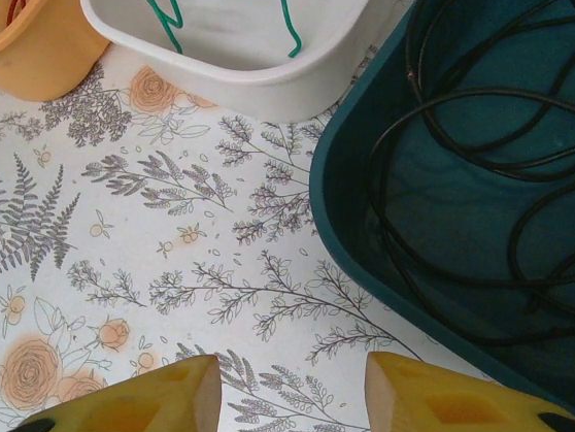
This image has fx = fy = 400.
Input: depth of point (468, 170)
Report lengths in centimetres. Tell me briefly.
Output: Roughly 20.6 centimetres.
Input: The white tray at (266, 76) and point (244, 237): distance? Report lengths in centimetres. Tell me briefly.
Output: I'd say 9.0 centimetres.
Input: Identify the one closer to the camera: point (112, 177) or the white tray at (266, 76). Tell me briefly.
Output: The white tray at (266, 76), I think.
Input: For this image, determine the depth of point (244, 237). Report lengths in centimetres. Tell me briefly.
Output: I'd estimate 22.7 centimetres.
Input: Is point (372, 95) located more distant from the camera compared to point (189, 421)?
Output: yes
